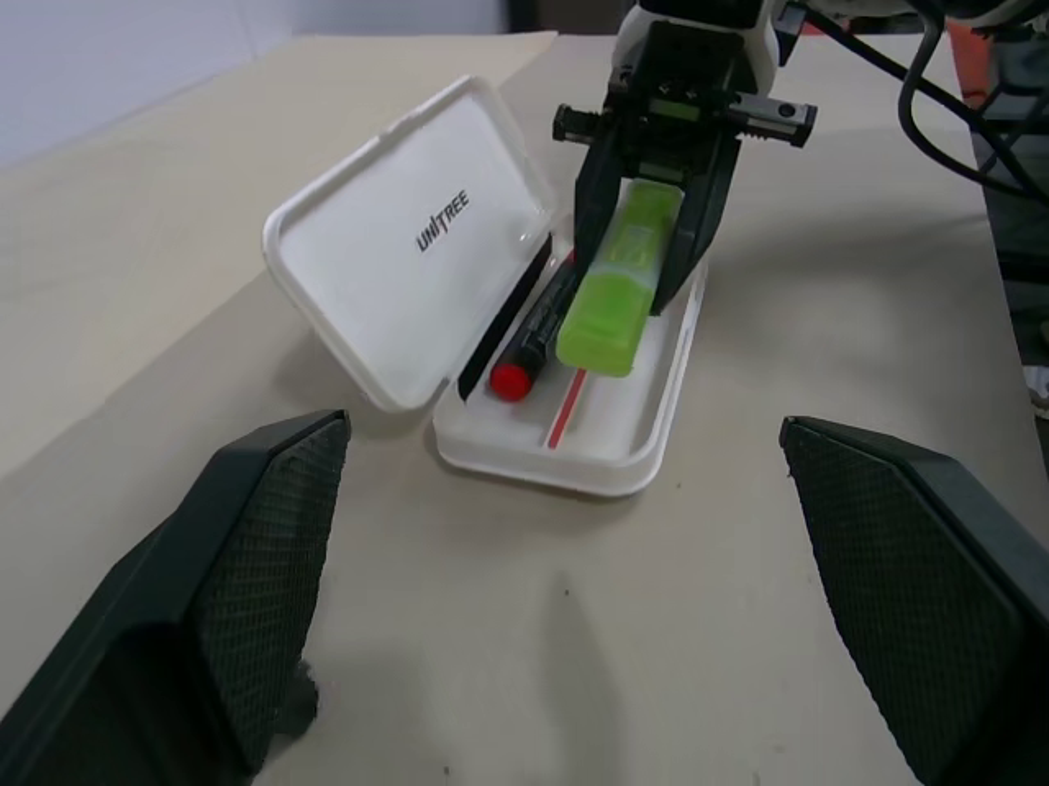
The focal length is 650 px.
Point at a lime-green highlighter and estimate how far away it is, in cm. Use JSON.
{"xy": [602, 328], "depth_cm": 21.5}
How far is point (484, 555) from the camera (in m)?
0.23
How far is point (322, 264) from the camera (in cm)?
23.6
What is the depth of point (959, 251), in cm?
33.7
